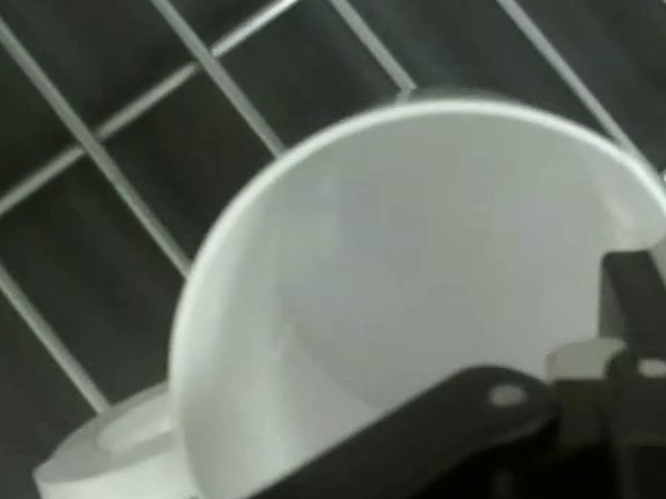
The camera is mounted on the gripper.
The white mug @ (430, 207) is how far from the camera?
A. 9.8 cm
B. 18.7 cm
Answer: B. 18.7 cm
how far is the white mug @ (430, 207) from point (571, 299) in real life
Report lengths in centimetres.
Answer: 3.1 cm.
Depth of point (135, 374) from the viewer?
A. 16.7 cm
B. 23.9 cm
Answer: B. 23.9 cm
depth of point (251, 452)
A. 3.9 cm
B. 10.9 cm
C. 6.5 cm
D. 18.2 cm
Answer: D. 18.2 cm
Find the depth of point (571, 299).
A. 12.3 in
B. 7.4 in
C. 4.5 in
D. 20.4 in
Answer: B. 7.4 in
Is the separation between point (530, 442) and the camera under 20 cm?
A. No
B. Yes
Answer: B. Yes
